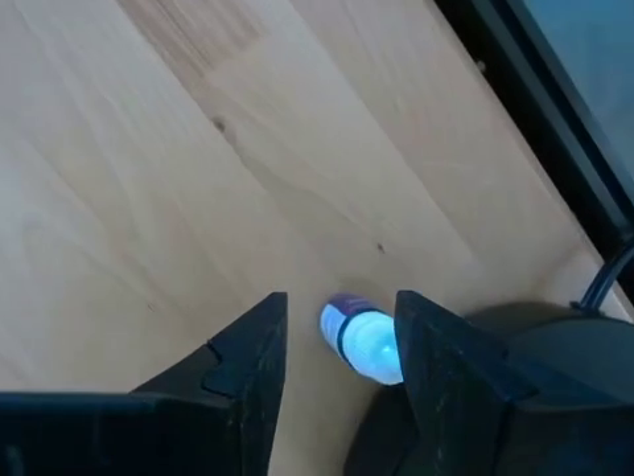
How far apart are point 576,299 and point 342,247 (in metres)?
0.102

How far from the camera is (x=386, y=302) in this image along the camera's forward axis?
0.156 metres

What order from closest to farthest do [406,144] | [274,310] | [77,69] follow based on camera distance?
[274,310], [77,69], [406,144]

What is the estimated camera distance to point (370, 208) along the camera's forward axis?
0.510 feet

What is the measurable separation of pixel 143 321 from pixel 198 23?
101 millimetres

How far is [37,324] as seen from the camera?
0.128 metres

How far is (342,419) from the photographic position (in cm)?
15.1

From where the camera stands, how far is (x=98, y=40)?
0.134 metres

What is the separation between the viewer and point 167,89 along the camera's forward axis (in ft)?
0.455

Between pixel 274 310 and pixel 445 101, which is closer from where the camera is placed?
pixel 274 310

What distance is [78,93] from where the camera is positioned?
0.433ft

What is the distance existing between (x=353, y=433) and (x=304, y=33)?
14.3 cm

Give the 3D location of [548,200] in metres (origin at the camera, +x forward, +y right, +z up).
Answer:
(0.174, 0.093, 0.015)

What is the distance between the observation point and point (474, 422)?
7.0 cm

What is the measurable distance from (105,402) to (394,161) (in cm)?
13.8

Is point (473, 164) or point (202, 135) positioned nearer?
point (202, 135)

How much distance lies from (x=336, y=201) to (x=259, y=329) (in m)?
0.078

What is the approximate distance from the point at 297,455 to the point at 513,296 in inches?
3.97

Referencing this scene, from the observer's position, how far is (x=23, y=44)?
0.421 ft

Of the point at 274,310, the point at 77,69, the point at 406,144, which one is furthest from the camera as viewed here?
the point at 406,144

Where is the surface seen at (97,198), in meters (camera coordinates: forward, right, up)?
(0.133, -0.070, 0.012)

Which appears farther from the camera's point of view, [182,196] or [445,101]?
[445,101]

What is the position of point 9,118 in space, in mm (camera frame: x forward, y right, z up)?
(127, -95, 37)
